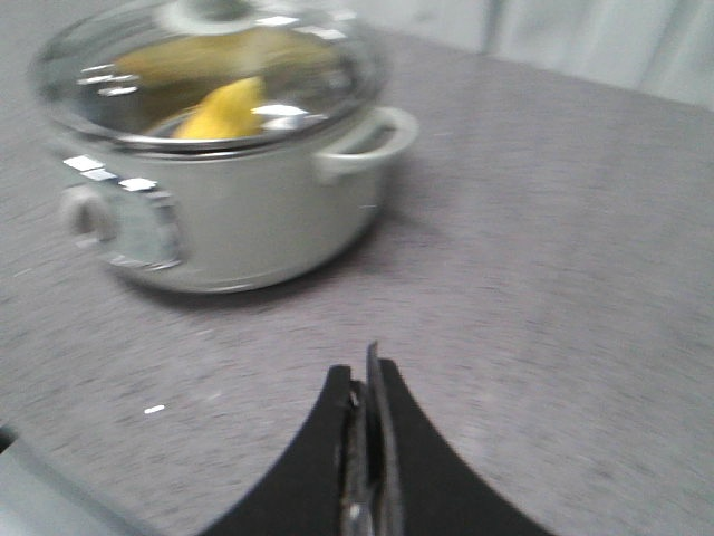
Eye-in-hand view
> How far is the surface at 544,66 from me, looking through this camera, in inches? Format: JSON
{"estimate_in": 27.3}
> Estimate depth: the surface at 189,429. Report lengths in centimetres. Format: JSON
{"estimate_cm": 34.3}
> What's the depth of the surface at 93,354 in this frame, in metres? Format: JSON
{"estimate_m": 0.383}
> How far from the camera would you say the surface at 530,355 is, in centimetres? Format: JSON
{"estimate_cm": 38.4}
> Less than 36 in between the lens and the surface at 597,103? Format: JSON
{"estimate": true}
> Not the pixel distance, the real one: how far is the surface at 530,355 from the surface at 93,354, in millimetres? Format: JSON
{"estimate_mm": 303}
